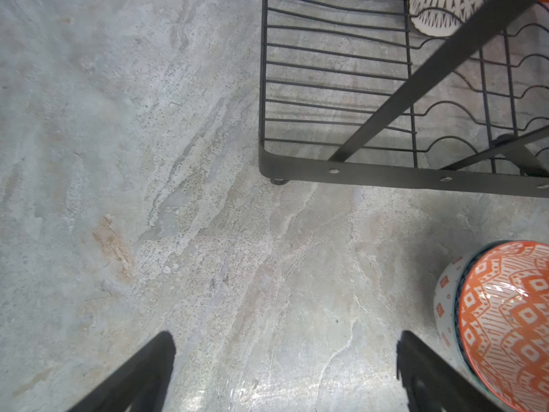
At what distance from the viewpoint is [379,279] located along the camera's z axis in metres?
0.221

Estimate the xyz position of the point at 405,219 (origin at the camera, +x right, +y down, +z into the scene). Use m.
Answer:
(0.138, 0.013, 0.233)

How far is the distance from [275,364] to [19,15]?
36.9 centimetres

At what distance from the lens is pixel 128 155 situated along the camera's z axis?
213 millimetres

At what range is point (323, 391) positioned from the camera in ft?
0.663

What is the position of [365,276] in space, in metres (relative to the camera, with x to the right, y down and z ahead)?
(0.090, 0.065, 0.221)

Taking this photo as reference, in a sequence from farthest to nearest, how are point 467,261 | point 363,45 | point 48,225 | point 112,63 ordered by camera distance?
point 363,45 > point 112,63 > point 48,225 > point 467,261

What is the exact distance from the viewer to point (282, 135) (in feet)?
0.755

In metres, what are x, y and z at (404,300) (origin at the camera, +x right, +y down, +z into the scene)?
(0.130, 0.088, 0.221)

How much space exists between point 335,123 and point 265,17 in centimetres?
12.3

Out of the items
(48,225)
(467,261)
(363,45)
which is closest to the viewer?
(467,261)

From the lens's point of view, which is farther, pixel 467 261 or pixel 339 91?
pixel 339 91

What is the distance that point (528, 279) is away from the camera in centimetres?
19.4

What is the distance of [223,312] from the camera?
0.667 feet

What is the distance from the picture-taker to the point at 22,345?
186 millimetres

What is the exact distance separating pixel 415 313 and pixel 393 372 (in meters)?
0.056

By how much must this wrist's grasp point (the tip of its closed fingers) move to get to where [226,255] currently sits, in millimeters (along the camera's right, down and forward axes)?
(-48, -10, 116)

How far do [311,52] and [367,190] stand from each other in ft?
0.491

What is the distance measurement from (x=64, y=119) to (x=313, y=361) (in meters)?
0.297

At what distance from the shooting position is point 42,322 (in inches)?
7.47

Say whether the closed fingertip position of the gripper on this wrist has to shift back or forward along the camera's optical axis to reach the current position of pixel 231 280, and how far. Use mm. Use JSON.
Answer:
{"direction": "forward", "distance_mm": 113}

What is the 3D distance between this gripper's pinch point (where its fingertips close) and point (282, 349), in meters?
0.129

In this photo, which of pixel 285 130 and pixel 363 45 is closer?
pixel 285 130

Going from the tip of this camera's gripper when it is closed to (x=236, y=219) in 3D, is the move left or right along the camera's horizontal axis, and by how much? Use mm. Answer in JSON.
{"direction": "left", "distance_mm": 40}

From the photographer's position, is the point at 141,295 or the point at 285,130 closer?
the point at 141,295

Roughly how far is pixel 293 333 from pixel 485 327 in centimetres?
17.9

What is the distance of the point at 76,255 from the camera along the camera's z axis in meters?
0.198
